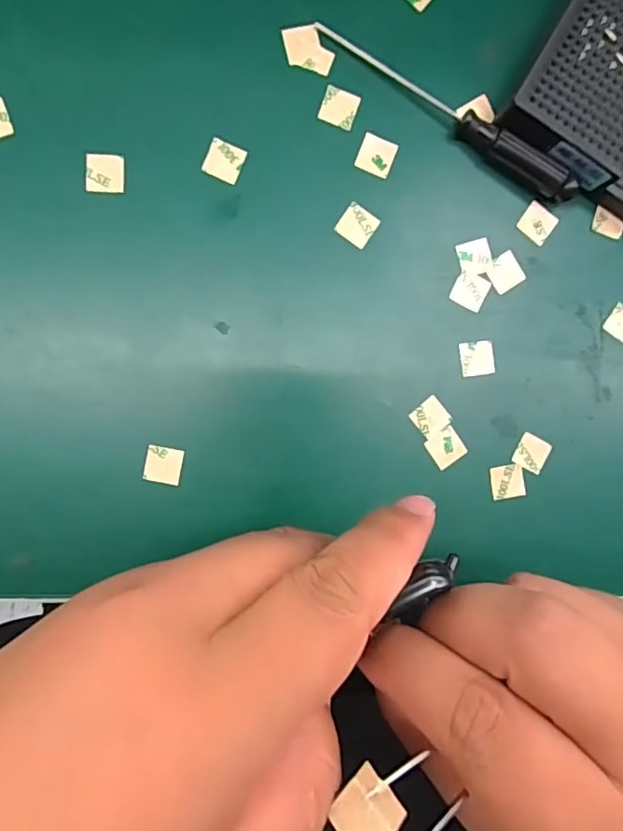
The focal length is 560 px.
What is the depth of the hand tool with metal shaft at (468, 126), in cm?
24.3
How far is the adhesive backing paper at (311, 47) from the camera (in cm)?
24.3
